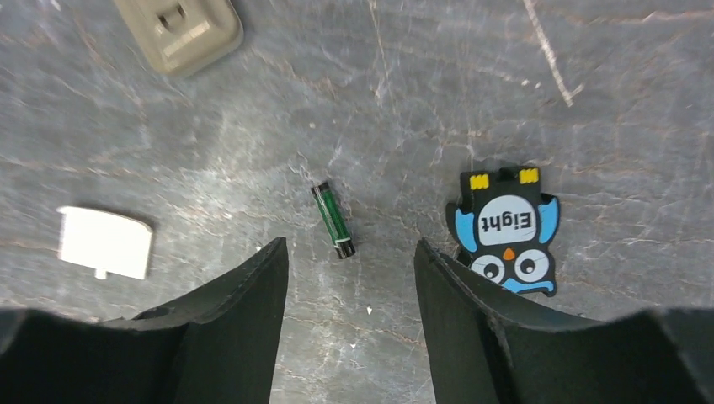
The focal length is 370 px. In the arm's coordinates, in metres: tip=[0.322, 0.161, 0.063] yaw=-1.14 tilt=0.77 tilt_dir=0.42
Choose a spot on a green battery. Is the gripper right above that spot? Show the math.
Green battery: at (323, 194)
Going straight down, the gripper lands at: (352, 222)
Error right in the image ~ -0.015 m
Error up in the image ~ 0.016 m
Image right, in the arm's axes = (cos(yaw), sin(yaw)) = (cos(-1.14), sin(-1.14)) = (0.418, -0.909)
Image up, in the arm's axes = (-sin(yaw), cos(yaw)) = (0.909, 0.418)
Move = error right * image right + error up * image up = -0.015 * (0.418, -0.909) + 0.016 * (0.909, 0.418) = (0.008, 0.020) m
New position = tip + move = (0.322, 0.161) + (0.008, 0.020) = (0.330, 0.181) m
Length of the move = sqrt(0.008**2 + 0.020**2) = 0.022 m
Lined up (within 0.02 m)? 0.022 >= 0.02, so no
